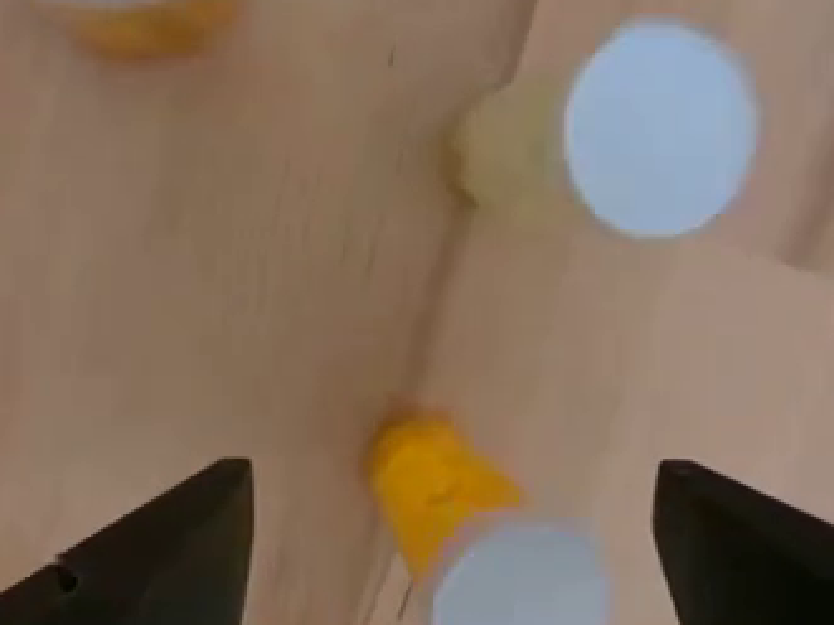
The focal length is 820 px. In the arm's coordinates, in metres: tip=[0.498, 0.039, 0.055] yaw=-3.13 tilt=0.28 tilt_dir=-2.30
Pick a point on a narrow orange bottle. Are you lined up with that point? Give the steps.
Narrow orange bottle: pixel (474, 558)
Spot straight below the gripper: (385, 401)
Gap right in the image ≈ 0.001 m
Gap up in the image ≈ -0.008 m
Image right, in the arm's axes = (cos(yaw), sin(yaw)) = (cos(-3.13), sin(-3.13)) = (-1.000, -0.012)
Image up, in the arm's axes = (-sin(yaw), cos(yaw)) = (0.012, -1.000)
Move = gap right × image right + gap up × image up = 0.001 × (-1.000, -0.012) + (-0.008) × (0.012, -1.000) = (-0.001, 0.008) m
Goal = tip + move = (0.498, 0.039) + (-0.001, 0.008) = (0.497, 0.047) m
Distance to move = √((-0.001)² + 0.008²) = 0.008 m
Lined up (within 0.02 m)? 0.008 < 0.02, so yes
